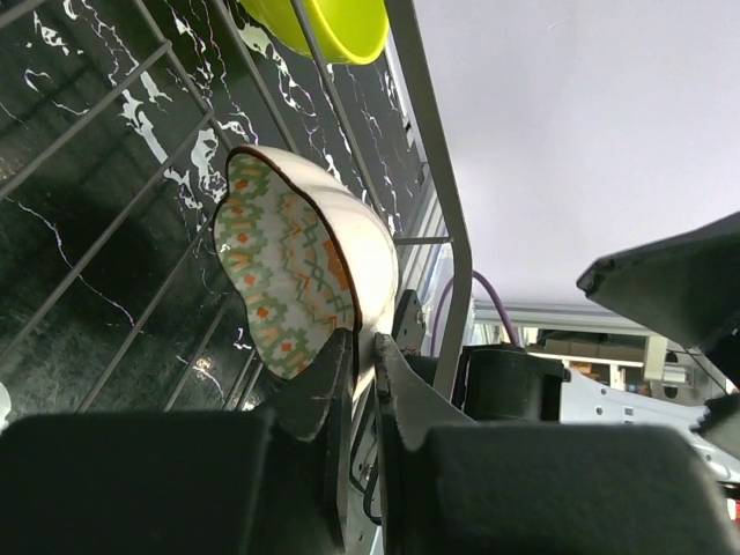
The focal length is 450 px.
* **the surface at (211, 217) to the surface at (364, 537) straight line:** 31.5 cm
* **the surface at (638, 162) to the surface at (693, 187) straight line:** 7.2 cm
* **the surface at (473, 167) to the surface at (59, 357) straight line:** 53.2 cm
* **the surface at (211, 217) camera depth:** 22.6 cm
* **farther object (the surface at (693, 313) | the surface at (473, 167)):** the surface at (473, 167)
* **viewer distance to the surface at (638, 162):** 51.7 cm
